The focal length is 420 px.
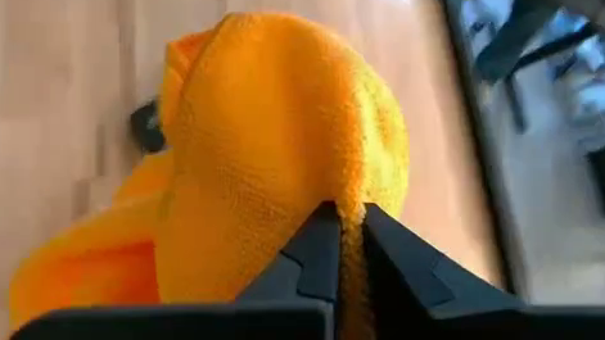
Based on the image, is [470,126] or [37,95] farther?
[470,126]

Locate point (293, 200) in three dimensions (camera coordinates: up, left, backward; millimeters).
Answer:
(-7, 2, -103)

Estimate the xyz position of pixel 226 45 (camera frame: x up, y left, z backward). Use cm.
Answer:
(3.8, 2.3, -12.4)

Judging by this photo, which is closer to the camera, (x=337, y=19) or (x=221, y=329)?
(x=221, y=329)

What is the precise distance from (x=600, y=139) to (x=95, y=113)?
10.113 ft

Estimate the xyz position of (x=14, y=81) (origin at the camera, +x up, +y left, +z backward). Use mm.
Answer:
(63, 204, -295)

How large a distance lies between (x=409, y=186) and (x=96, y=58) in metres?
0.35

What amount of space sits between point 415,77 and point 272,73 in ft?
1.57

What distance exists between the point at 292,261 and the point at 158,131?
279 millimetres

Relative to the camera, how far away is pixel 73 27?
0.33 meters

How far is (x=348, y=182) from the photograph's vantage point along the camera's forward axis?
9.7 centimetres

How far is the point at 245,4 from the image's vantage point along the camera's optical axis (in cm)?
42.5

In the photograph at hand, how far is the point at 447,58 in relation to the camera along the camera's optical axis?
61.1cm

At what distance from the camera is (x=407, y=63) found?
554 millimetres

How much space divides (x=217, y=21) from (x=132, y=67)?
0.10m

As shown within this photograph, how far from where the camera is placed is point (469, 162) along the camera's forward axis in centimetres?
57.8

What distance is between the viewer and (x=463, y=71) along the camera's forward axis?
2.008 ft

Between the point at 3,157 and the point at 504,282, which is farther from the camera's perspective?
the point at 504,282

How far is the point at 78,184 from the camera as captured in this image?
30.2cm

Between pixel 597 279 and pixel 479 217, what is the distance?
2474 millimetres

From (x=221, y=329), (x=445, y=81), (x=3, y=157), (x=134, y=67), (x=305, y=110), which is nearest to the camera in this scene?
(x=221, y=329)

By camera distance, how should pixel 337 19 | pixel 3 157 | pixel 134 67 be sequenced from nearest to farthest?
pixel 3 157 → pixel 134 67 → pixel 337 19

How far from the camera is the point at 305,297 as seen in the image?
0.06m
